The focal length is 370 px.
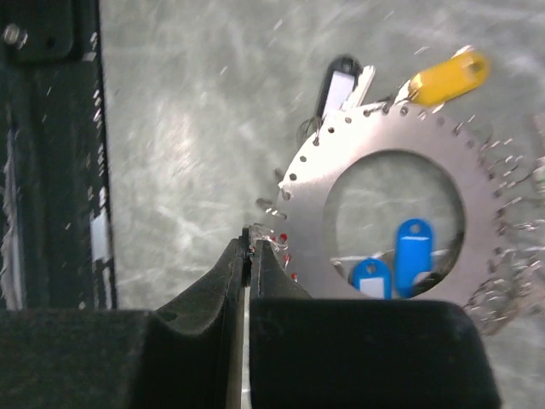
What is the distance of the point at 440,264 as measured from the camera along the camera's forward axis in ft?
0.741

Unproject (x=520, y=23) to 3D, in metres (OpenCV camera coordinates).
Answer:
(0.149, -0.109, 0.221)

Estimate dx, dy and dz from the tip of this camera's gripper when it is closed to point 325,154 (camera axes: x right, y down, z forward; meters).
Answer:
(0.039, -0.048, 0.072)

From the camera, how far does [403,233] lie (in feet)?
0.734

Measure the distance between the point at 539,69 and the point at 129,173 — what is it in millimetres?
262

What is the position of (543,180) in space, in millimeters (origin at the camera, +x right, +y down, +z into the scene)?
(162, -15, 221)

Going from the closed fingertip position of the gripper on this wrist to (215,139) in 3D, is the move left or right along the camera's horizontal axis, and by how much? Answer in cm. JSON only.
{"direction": "left", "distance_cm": 2.9}

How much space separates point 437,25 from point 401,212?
4.58 inches

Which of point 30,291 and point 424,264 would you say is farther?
point 30,291

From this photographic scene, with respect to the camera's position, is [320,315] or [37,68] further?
[37,68]

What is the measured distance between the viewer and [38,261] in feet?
0.799

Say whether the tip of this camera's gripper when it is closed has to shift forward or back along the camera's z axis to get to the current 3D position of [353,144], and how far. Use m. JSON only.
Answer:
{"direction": "forward", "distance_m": 0.070}

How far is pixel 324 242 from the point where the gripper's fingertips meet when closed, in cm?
9.1

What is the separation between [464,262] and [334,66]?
0.460ft

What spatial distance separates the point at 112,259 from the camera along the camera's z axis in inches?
9.56

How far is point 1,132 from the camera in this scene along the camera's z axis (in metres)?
0.243

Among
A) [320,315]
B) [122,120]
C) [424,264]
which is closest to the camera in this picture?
[320,315]

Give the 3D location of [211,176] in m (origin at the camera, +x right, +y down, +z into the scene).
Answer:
(-0.039, -0.018, 0.237)

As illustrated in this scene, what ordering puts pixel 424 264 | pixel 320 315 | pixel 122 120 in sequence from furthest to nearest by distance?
pixel 122 120 > pixel 424 264 > pixel 320 315

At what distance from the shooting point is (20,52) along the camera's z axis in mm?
237

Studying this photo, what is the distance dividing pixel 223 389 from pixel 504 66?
0.246m

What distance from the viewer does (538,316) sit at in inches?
8.74

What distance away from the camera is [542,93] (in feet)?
0.722

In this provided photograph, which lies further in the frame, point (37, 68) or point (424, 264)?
point (37, 68)

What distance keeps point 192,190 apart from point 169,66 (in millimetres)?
82

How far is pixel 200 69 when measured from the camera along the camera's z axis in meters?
0.236

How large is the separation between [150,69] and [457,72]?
191mm
